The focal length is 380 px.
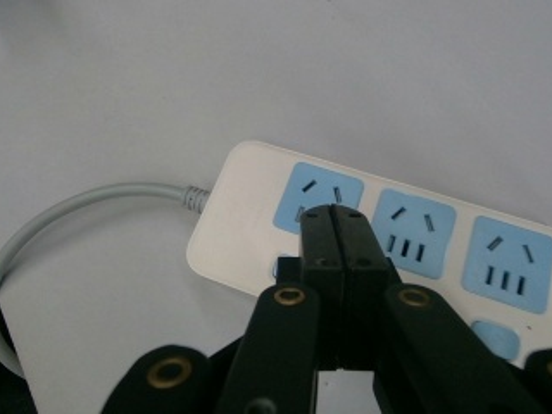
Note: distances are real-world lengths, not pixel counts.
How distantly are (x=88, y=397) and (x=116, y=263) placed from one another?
0.065 meters

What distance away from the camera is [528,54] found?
8.41 inches

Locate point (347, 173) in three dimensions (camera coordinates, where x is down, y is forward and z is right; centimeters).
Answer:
(-1.6, 17.3, 3.3)

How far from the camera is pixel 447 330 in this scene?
0.059m

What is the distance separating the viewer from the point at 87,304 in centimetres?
19.9

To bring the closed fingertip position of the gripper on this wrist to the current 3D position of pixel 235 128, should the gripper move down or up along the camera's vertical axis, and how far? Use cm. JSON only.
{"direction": "up", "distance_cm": 5.3}

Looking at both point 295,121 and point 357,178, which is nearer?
point 357,178

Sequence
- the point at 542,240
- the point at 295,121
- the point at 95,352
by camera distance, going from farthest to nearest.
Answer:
the point at 295,121
the point at 95,352
the point at 542,240

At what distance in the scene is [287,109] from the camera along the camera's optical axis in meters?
0.222

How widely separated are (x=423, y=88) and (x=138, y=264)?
0.188 m

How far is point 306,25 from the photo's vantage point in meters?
0.241

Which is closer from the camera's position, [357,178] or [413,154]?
[357,178]

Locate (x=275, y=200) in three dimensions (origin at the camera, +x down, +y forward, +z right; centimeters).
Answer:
(-0.3, 17.3, 0.0)

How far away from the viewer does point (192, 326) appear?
188 mm

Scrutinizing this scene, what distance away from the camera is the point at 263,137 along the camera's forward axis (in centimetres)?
21.8

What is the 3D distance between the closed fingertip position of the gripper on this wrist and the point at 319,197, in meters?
0.060

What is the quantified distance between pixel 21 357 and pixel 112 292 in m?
0.054

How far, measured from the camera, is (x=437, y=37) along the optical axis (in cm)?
22.6

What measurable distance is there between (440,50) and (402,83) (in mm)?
33

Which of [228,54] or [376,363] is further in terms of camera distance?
[228,54]

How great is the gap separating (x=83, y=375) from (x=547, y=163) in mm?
261

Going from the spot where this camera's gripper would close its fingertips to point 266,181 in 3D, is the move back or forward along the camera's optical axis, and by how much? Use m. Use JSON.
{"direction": "forward", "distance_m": 0.064}

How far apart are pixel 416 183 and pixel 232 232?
101mm

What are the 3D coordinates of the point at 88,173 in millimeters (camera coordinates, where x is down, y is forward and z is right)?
(-20, 225, -110)

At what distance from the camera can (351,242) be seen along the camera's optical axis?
0.082 meters

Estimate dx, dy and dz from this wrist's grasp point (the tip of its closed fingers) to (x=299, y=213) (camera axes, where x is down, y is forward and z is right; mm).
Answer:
(-4, 57, -3)

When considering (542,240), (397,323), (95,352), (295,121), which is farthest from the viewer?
(295,121)
